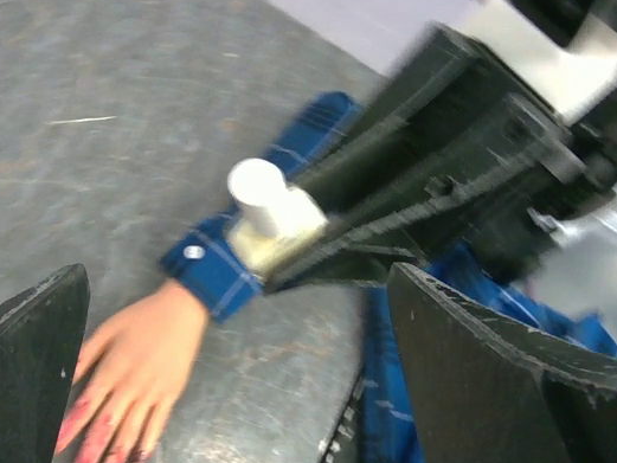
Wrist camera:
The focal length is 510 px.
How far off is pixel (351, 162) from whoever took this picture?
21.7 cm
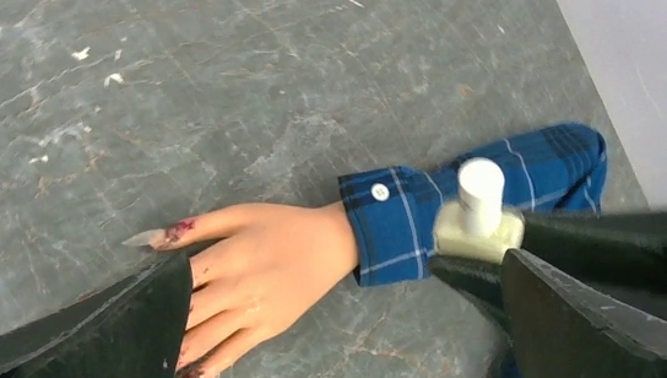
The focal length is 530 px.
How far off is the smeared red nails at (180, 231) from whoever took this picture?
32.8 cm
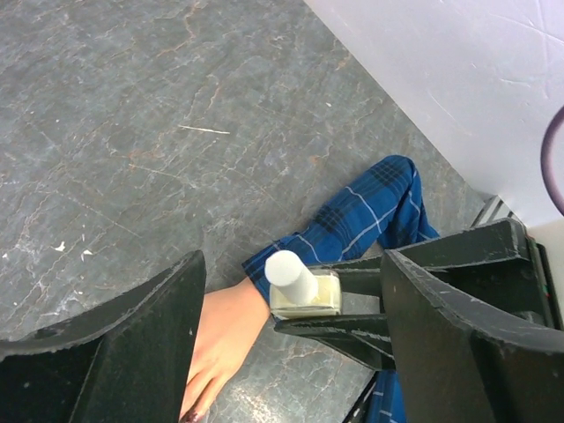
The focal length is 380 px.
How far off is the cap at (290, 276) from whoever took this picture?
15.7 cm
